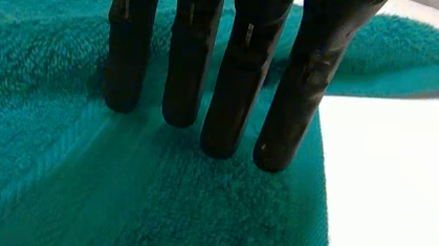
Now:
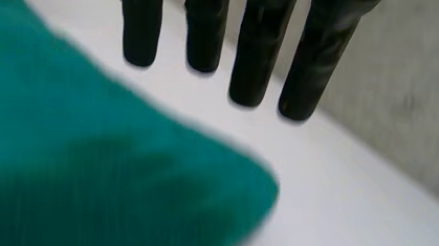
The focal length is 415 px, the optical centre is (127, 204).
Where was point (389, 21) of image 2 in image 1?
out of view
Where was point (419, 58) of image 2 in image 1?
out of view
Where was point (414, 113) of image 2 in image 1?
out of view
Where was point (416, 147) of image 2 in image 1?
out of view
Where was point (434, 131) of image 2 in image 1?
out of view
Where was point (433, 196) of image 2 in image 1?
out of view
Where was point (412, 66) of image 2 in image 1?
out of view
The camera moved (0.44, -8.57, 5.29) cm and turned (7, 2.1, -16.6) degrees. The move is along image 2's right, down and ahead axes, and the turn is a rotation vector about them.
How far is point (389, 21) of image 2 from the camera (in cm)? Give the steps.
In image 1: out of view, so can't triangulate
Depth ≈ 54.2 cm
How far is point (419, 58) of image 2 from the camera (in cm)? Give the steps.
In image 1: out of view, so can't triangulate
Depth ≈ 53.1 cm
